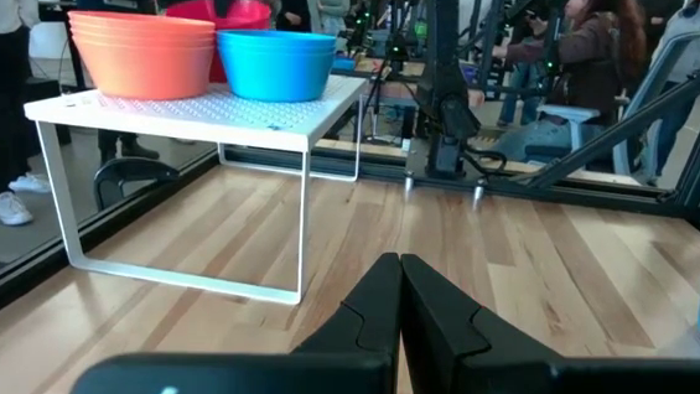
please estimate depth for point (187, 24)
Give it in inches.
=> 14.6 inches
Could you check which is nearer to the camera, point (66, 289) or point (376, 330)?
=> point (376, 330)
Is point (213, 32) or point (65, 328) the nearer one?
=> point (65, 328)
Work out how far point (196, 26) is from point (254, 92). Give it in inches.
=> 3.0 inches
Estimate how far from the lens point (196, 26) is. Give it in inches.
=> 14.8 inches
